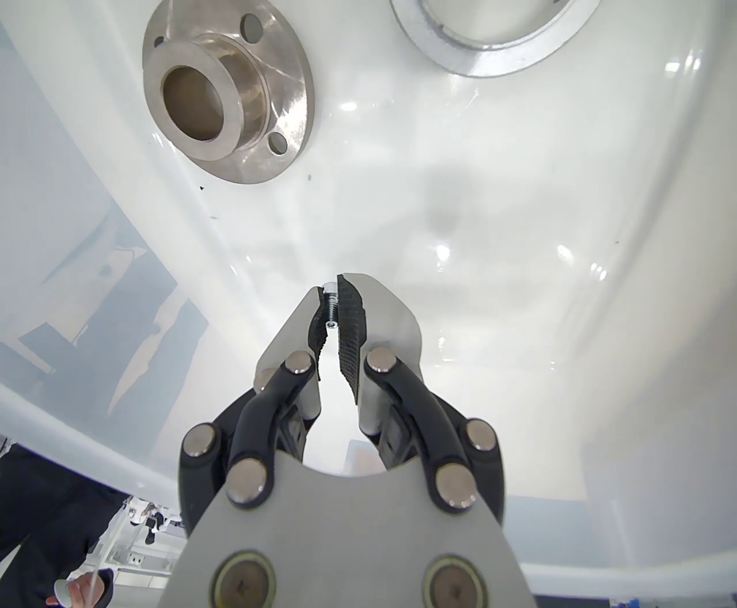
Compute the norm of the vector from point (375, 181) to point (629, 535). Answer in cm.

16.8 centimetres

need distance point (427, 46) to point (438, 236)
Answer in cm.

6.3 centimetres

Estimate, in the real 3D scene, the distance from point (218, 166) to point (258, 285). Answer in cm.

7.0 centimetres

